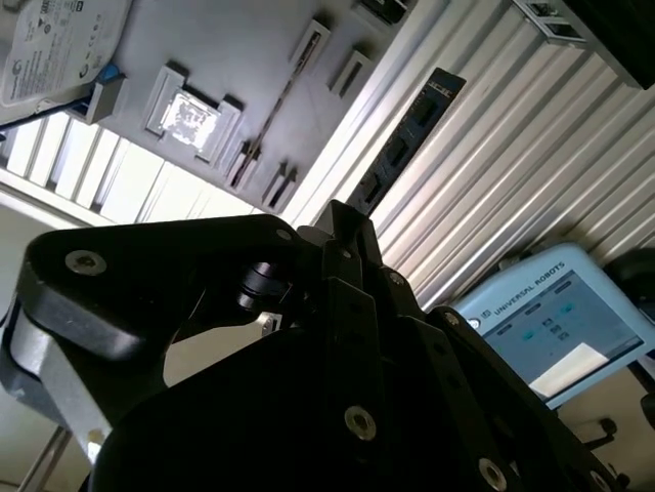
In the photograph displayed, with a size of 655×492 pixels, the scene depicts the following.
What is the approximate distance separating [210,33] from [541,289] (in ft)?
1.206

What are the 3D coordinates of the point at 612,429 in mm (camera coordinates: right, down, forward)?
(1290, 832, 1806)

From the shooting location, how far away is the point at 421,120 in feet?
0.449

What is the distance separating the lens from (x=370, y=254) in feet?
0.431

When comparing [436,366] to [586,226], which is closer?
[436,366]

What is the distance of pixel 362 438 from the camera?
60mm

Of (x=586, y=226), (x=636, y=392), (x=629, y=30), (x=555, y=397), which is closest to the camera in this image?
(x=629, y=30)

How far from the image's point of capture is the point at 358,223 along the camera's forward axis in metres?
0.144

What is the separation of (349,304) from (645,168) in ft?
1.353

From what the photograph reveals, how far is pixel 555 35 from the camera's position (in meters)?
0.292

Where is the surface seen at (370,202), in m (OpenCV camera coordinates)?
(0.017, -0.016, 0.150)

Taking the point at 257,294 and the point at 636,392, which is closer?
the point at 257,294

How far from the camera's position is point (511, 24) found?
0.304m

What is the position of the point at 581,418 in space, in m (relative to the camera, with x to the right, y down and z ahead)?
(1.160, 0.787, 1.819)

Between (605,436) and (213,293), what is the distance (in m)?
2.347

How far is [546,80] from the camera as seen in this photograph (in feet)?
1.070

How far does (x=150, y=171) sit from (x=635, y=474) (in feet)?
9.025

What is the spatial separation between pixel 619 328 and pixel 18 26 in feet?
1.810

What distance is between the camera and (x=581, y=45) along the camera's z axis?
0.278 metres

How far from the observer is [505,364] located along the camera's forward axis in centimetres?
10.6

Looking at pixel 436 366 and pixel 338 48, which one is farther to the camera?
pixel 338 48

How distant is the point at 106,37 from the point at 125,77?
0.126 feet

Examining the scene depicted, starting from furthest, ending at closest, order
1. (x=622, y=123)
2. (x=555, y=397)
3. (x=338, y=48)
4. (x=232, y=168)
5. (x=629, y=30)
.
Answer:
(x=555, y=397) → (x=622, y=123) → (x=232, y=168) → (x=338, y=48) → (x=629, y=30)
